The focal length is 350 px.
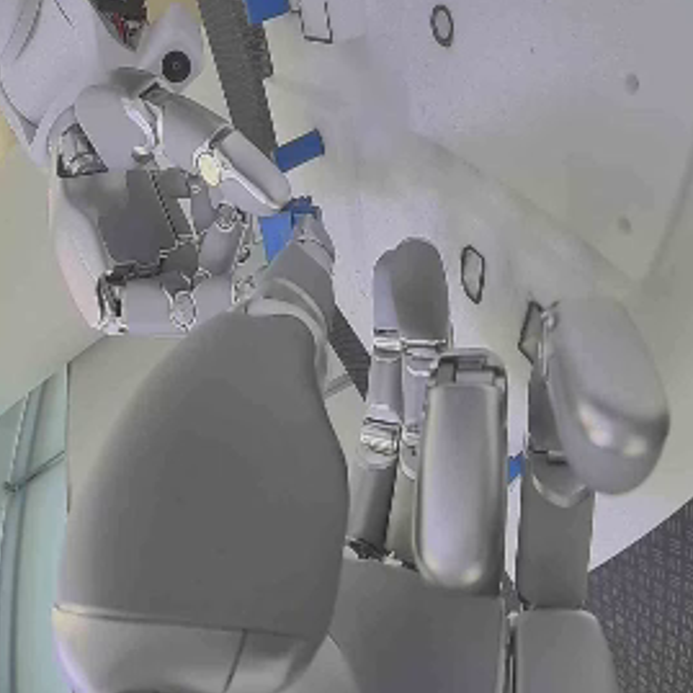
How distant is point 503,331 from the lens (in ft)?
0.475

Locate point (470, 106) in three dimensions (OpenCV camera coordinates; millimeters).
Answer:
(46, -70, 114)

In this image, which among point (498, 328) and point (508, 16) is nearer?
point (508, 16)

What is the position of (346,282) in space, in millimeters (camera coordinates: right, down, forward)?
(0, -50, 340)

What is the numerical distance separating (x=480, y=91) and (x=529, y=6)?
0.033 m

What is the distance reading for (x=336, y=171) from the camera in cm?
25.3

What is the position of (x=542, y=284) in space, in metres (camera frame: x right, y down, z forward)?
(0.071, -0.018, 0.116)

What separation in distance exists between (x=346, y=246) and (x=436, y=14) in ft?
0.651

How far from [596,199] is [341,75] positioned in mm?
167

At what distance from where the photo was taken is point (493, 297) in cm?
14.4

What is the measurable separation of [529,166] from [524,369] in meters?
0.068

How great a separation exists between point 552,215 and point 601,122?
0.031m

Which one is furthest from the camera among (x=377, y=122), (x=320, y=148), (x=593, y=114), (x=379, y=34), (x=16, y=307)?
(x=16, y=307)

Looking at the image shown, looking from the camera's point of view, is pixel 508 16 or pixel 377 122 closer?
pixel 508 16

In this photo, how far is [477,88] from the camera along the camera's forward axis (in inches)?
4.20

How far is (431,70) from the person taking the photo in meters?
0.124

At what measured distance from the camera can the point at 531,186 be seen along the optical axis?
10.4 centimetres

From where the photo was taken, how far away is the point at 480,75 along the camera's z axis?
0.103 m

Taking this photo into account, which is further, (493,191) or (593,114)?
(493,191)

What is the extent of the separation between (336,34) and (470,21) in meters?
0.082

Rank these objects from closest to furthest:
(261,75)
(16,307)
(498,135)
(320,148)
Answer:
(498,135) < (320,148) < (261,75) < (16,307)

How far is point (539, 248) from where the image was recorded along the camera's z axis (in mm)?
112

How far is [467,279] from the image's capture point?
156 millimetres
